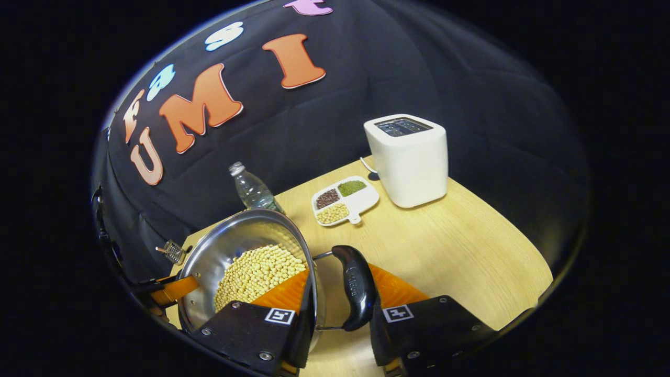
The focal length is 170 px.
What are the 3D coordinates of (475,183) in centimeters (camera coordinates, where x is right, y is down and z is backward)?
(62.3, -4.9, -55.9)

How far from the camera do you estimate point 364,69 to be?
446 millimetres

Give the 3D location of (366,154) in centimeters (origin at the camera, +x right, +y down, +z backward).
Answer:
(11.9, -17.0, -64.2)

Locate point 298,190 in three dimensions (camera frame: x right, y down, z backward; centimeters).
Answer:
(-12.7, -0.9, -55.0)

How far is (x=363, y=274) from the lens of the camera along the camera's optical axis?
0.341ft

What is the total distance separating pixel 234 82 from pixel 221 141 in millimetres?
248

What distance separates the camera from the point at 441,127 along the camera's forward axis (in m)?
0.226

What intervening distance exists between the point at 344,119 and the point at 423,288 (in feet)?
1.941

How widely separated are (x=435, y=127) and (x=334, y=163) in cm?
44.4

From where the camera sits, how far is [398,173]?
0.856ft

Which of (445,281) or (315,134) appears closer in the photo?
(445,281)

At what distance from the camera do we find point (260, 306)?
0.063 metres

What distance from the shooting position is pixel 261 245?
23.7cm

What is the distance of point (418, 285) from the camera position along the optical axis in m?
0.177

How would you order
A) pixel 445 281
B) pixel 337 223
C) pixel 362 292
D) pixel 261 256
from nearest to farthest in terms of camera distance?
pixel 362 292 < pixel 445 281 < pixel 261 256 < pixel 337 223

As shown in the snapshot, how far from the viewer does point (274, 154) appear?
567mm

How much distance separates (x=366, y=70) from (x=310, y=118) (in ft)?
0.978

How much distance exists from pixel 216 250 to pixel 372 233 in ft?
0.945

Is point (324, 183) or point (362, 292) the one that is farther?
point (324, 183)

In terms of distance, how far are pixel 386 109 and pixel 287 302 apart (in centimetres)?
66.9

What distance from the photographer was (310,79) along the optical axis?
44.1 cm

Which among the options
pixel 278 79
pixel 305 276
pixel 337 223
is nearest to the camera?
pixel 305 276

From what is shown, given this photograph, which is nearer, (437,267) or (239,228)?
(437,267)
